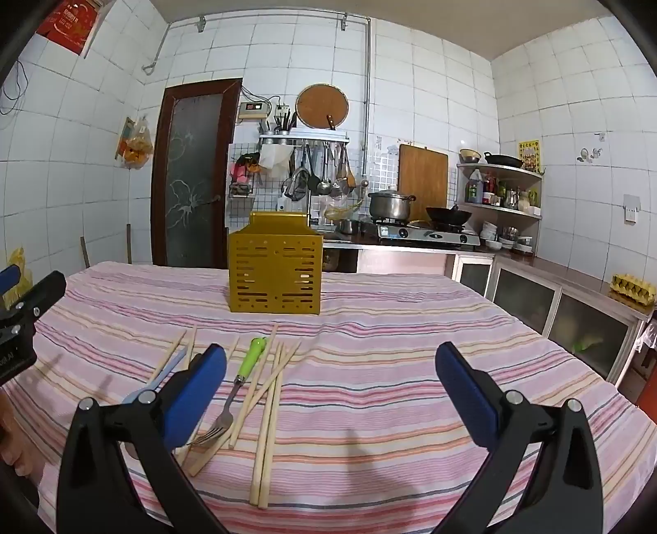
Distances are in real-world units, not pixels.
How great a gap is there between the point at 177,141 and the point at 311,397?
6.521ft

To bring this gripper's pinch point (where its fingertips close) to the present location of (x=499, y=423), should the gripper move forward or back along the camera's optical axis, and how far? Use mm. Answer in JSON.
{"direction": "back", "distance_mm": 78}

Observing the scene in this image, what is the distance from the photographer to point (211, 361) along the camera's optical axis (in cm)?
8.6

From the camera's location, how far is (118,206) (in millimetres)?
1356

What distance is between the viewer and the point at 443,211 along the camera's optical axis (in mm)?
1458

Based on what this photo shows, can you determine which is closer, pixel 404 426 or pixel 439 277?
pixel 404 426

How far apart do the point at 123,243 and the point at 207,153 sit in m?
0.965

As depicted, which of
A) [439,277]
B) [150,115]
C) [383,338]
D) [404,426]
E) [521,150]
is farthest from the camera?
[521,150]

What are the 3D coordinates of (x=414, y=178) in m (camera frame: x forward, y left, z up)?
(1.737, -0.640, 0.687)

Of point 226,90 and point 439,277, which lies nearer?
point 439,277

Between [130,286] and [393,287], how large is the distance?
1.960ft

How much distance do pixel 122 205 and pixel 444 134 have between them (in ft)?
8.593

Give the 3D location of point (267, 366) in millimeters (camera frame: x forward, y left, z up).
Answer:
(268, 71, -110)

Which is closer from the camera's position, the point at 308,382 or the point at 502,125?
the point at 308,382

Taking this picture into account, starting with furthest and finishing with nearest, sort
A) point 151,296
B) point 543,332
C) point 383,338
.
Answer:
point 543,332, point 151,296, point 383,338

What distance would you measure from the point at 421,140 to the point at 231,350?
1.975m

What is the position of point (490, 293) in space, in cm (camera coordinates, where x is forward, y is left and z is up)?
(138.7, -103.7, -15.0)

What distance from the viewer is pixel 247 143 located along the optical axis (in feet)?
5.023

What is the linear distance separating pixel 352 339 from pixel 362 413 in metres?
0.136

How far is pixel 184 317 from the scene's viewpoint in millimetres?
351

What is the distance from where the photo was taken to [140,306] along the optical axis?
14.17 inches

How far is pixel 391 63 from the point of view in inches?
58.83

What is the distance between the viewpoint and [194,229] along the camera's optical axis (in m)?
1.657

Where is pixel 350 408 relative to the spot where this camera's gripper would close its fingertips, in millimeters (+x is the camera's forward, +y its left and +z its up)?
(83, -18, -93)

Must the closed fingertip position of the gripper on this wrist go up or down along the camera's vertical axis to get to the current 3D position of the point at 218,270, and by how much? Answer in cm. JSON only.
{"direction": "up", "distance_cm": 3.5}

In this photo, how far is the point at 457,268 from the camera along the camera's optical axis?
134.6 cm

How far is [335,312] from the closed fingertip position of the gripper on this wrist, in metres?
0.298
